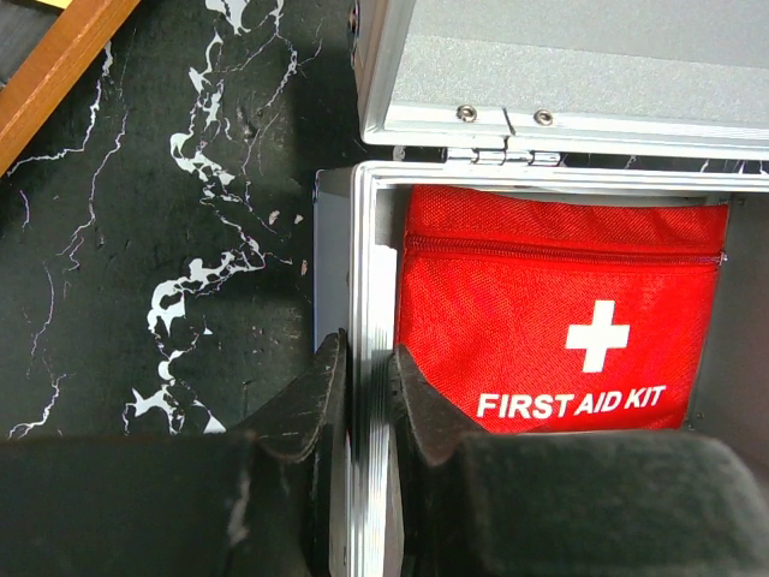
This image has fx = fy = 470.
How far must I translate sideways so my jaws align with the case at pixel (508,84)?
Right by 4.6 centimeters.

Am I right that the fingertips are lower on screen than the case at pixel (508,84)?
Yes.

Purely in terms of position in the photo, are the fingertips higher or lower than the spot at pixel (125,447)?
Higher.

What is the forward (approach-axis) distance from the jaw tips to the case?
7.3 centimeters.

